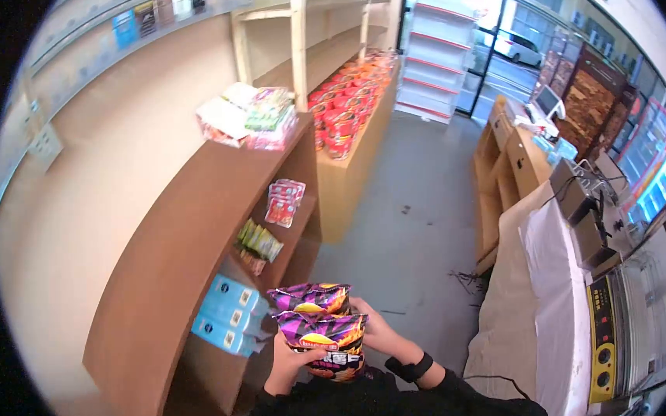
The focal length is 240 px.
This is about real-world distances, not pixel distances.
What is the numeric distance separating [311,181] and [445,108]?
2.190m

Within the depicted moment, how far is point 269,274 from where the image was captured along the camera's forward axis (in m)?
0.979

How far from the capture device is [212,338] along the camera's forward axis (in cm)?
67.9

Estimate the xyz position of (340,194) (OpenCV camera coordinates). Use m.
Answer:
(0.040, -0.069, 1.243)

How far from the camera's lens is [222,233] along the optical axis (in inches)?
21.21

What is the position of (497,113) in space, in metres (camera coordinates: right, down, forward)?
(1.266, -0.754, 1.439)

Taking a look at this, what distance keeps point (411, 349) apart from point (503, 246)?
1059mm

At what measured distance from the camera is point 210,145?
2.472 ft

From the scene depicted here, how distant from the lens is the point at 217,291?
79.9cm

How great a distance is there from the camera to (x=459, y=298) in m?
1.345

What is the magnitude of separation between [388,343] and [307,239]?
1.054m

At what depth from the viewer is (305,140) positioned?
0.952 m

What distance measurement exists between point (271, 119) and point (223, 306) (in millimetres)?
661

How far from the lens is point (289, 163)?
108.9 centimetres

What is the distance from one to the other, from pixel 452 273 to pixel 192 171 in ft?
5.131

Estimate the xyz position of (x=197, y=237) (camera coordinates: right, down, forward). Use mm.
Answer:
(-336, 70, 522)

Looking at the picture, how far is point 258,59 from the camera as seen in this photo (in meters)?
0.951
